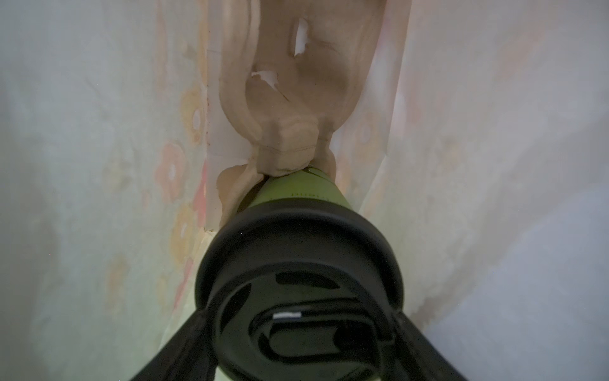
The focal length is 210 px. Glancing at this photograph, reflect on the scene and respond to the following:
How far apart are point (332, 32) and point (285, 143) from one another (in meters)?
0.078

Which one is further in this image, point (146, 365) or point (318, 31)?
point (318, 31)

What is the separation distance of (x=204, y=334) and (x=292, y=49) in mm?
150

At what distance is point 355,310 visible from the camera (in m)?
0.065

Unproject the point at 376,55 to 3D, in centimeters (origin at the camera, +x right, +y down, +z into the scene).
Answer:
(5.8, -8.4, 15.2)

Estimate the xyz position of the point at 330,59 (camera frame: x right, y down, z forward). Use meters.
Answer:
(0.022, -0.073, 0.137)

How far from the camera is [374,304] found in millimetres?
61

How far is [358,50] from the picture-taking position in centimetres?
13.4

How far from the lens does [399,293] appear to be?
0.249 ft

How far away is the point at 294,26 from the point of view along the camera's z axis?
5.27 inches

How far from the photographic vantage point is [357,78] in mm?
143

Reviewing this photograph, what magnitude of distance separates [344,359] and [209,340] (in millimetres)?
43

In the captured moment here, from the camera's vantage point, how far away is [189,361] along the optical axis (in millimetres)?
59

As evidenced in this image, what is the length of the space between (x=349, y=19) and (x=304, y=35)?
2.8cm

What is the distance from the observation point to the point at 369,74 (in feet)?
0.514

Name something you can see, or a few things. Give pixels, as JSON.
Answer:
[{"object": "beige pulp carrier", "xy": [286, 98]}, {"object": "takeout coffee", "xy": [298, 237]}]
